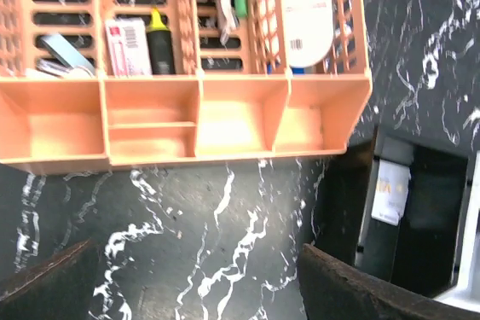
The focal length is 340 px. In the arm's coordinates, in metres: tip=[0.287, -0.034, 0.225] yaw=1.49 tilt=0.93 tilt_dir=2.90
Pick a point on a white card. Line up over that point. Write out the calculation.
White card: at (393, 177)
Spot straight below the gripper: (158, 231)
Error right in the picture: about 0.280 m
Error up in the picture: about 0.067 m
Picture right, in the arm's axes = (cos(yaw), sin(yaw)) = (cos(1.49), sin(1.49)) = (0.081, 0.997)
Picture up, in the arm's axes = (-sin(yaw), cos(yaw)) = (-0.997, 0.081)
Move = error right * picture right + error up * picture up = 0.280 * (0.081, 0.997) + 0.067 * (-0.997, 0.081) = (-0.044, 0.285) m
New position = tip + move = (0.287, -0.034) + (-0.044, 0.285) = (0.243, 0.251) m
Length of the move = sqrt((-0.044)^2 + 0.285^2) = 0.288 m
Lined up before moving (within 0.02 m)? 0.288 >= 0.02, so no
